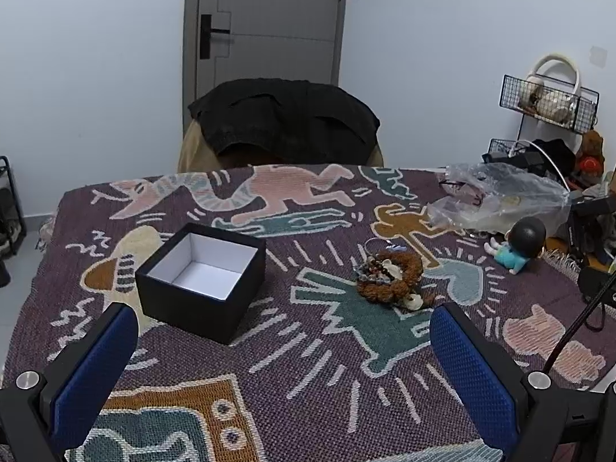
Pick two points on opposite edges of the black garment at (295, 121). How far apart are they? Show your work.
Real span ≈ 49.0 cm
Endpoints: (190, 114), (378, 128)
Span in pixels = √((378 - 190)² + (128 - 114)²) = 189 px
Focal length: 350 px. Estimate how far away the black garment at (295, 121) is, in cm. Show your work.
Depth = focal length × real span / span in pixels = 350 × 49.0 / 189 = 90.7 cm
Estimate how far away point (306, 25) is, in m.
1.747
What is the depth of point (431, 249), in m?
0.502
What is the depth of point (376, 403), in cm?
26.8
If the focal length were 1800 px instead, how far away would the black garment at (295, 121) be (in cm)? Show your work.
Depth = focal length × real span / span in pixels = 1800 × 49.0 / 189 = 466.7 cm
